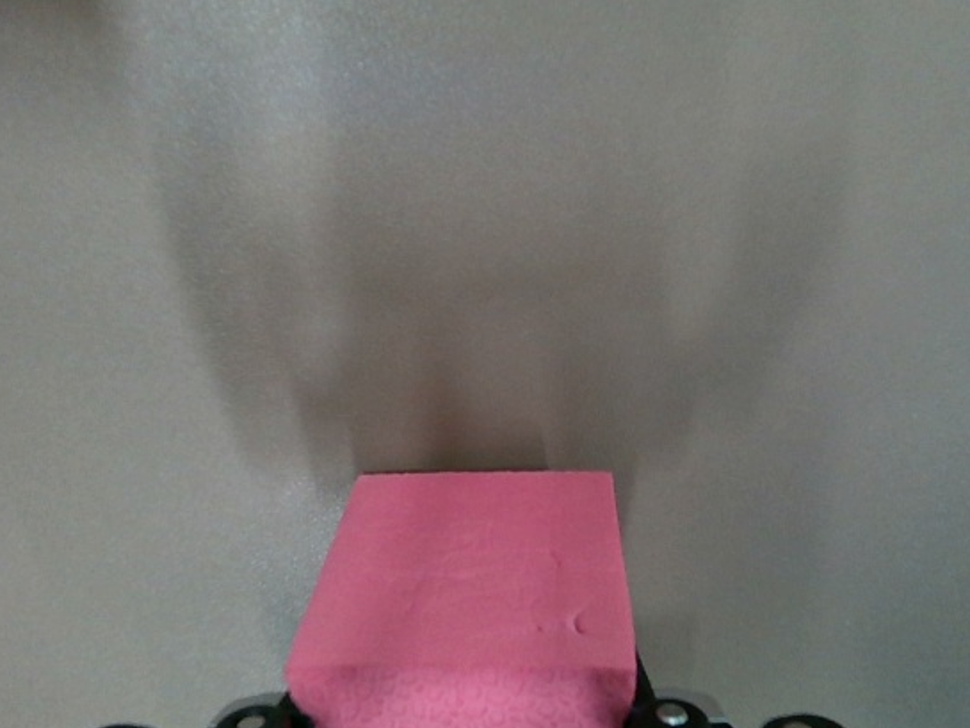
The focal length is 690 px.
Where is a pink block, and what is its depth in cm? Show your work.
Pixel: (463, 659)
Edges: (294, 647), (632, 647)
Span in pixels = 632 - 294 = 338 px
True span ≈ 5.5 cm
Distance from the camera = focal length * true span / span in pixels = 690 * 5.5 / 338 = 11.2 cm
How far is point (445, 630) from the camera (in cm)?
11.2
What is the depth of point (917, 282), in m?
0.163
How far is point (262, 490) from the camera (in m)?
0.163
